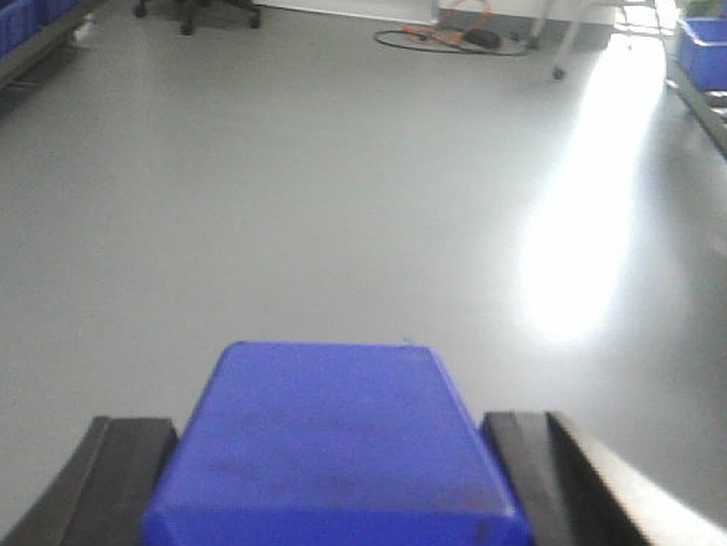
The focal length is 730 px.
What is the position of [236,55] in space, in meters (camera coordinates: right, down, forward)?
(-0.576, -0.987, 3.254)

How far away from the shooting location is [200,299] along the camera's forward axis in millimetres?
1749

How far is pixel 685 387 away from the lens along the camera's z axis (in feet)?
5.428

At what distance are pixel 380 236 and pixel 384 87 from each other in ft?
3.975

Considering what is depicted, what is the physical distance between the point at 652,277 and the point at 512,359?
584 mm

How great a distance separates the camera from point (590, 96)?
10.366ft

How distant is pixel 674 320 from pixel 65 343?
1.459 m

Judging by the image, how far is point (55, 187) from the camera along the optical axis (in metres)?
2.130

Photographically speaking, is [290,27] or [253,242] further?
[290,27]

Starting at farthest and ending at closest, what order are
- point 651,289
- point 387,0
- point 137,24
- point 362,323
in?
1. point 387,0
2. point 137,24
3. point 651,289
4. point 362,323

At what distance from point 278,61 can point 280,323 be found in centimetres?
186.7

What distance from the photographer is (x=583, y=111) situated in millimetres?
3009

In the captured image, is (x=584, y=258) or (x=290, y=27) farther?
(x=290, y=27)

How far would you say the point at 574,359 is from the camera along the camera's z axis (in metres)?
1.701

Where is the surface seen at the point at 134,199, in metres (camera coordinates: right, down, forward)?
(-0.676, -0.218, 2.114)

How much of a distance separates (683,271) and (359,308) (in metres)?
0.933

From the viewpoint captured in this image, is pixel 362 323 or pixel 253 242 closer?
pixel 362 323

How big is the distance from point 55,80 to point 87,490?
10.104 ft

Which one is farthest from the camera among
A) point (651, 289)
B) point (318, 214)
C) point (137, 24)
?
point (137, 24)

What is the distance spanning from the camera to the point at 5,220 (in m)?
1.965

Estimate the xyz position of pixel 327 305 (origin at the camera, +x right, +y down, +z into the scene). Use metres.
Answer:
(-0.090, 0.079, 1.782)

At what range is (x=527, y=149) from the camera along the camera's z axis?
265.5cm

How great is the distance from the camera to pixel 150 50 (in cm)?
320.3
